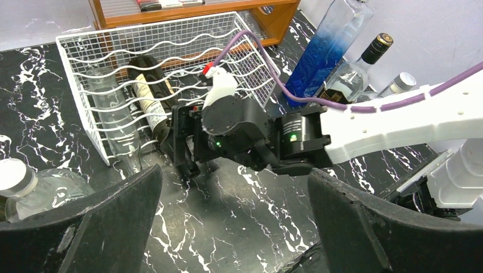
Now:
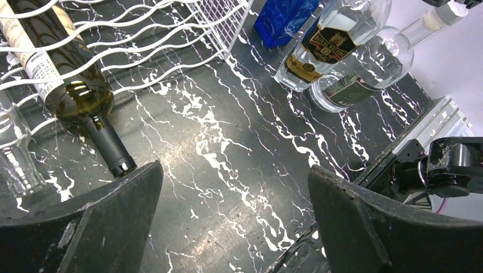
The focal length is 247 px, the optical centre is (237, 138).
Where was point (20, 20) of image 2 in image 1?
[148, 85]
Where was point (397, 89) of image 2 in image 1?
hidden
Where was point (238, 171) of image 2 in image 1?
[267, 189]
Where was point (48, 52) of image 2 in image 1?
[160, 101]
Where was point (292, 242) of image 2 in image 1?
[307, 247]
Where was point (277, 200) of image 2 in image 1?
[295, 214]
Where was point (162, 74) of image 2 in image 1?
hidden
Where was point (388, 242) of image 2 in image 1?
on the gripper
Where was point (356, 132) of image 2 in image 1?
[363, 170]
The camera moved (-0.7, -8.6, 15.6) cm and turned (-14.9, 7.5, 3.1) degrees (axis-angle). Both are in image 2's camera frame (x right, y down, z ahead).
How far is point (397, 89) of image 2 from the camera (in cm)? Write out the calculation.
In image 1: hidden, so can't triangulate
Depth ≈ 56.2 cm
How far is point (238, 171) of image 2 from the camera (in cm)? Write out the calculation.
In image 1: (267, 189)
Lens distortion: small
Corrected for the turn = (267, 189) rotated by (14.9, -7.5, -3.1) degrees = (235, 123)
Parallax in y = 123 - 171 = -48 px
Pixels from centre = 123 - 138 = -15 px
Depth = (focal length · move down - pixels from centre · move ahead) / parallax = (247 · (-8.6) - (-15) · 15.6) / (-48) = (-2124.2 - (-234)) / (-48) = -1890.2 / (-48) = 39.4 cm
